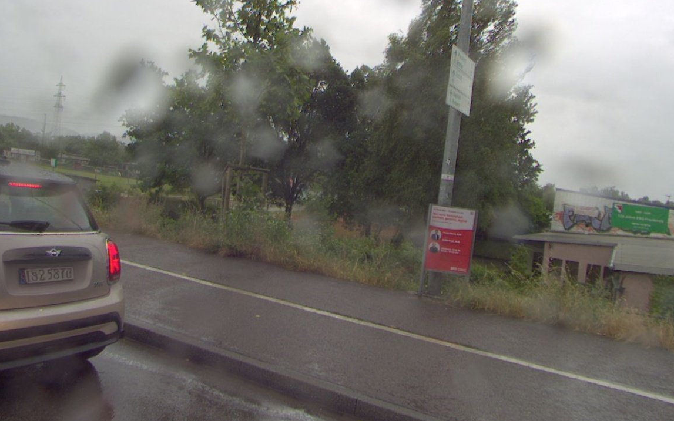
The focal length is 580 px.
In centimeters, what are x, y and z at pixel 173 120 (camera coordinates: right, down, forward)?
(-1206, -642, 4148)

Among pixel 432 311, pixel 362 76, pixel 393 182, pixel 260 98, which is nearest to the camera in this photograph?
pixel 432 311

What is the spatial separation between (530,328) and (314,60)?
5625mm

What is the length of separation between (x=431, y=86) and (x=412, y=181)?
17.4 feet

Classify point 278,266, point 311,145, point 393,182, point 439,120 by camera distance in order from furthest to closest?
point 311,145, point 439,120, point 393,182, point 278,266

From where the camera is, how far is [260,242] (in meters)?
9.41

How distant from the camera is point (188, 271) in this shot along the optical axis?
25.4 feet

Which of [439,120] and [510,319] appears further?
[439,120]

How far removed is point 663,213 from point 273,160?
33.5 meters

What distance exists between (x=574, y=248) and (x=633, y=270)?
1962 centimetres

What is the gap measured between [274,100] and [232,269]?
3.94 metres

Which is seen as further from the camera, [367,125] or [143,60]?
[143,60]

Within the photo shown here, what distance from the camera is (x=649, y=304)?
58.0 ft

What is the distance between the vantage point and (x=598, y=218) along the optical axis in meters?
52.9

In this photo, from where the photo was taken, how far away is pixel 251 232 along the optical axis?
974 centimetres

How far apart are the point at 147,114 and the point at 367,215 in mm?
18397

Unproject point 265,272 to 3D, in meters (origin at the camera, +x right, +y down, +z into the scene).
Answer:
(-1.08, 0.88, 8.58)

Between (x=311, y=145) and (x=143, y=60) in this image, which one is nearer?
(x=143, y=60)

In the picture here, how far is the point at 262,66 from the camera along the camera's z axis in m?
10.2

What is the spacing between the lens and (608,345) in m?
7.04

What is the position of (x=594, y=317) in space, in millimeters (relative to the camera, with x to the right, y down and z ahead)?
(3175, 1277, 7676)

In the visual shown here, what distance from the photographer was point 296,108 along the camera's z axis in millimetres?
12076

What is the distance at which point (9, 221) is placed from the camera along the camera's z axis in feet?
11.2
